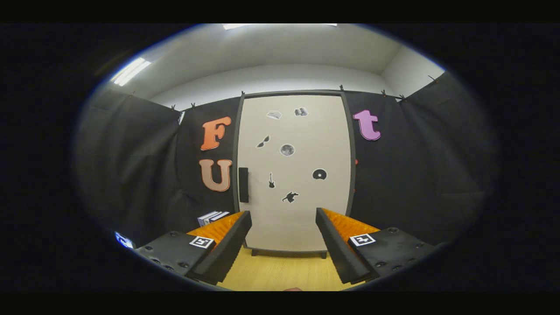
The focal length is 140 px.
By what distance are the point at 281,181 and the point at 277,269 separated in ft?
1.54

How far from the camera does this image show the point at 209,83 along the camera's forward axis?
4.412 ft

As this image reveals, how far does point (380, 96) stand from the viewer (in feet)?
2.54

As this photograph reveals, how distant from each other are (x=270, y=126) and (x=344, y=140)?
0.25 metres

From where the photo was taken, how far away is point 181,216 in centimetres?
85.0

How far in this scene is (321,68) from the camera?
134.6cm

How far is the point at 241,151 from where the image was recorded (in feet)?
1.51

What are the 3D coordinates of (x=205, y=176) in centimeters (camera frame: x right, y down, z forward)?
(-53.6, 10.5, 88.3)

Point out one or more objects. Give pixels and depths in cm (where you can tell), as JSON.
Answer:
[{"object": "yellow wooden tabletop", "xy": [280, 271]}, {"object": "black handle", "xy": [243, 185], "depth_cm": 44.6}, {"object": "tall pale cabinet", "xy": [294, 170], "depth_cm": 44.4}]

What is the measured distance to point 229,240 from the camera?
8.7cm

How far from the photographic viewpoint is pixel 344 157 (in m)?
0.43

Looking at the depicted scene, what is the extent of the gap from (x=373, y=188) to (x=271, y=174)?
0.70m

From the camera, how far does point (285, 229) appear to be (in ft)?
1.47

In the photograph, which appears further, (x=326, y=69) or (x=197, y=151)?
(x=326, y=69)

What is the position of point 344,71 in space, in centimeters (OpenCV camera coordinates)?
(78.6, -134.3, 135.3)

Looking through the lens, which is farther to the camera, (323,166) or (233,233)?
(323,166)

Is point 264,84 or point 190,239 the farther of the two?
point 264,84

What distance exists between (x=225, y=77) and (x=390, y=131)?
180.8cm
